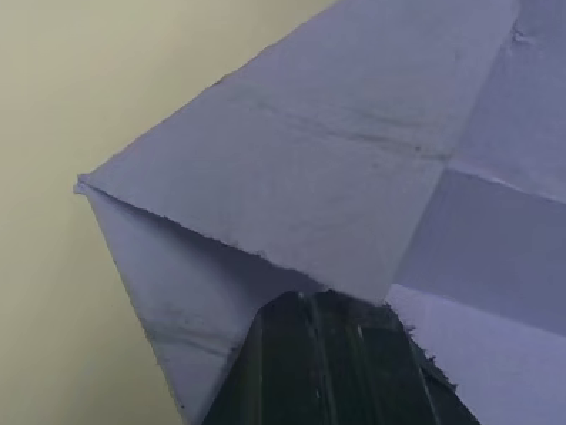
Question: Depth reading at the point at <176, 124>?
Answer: 3.9in.

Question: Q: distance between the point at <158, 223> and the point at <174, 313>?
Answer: 0.6in.

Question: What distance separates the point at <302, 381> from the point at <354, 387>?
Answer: 0.2in.

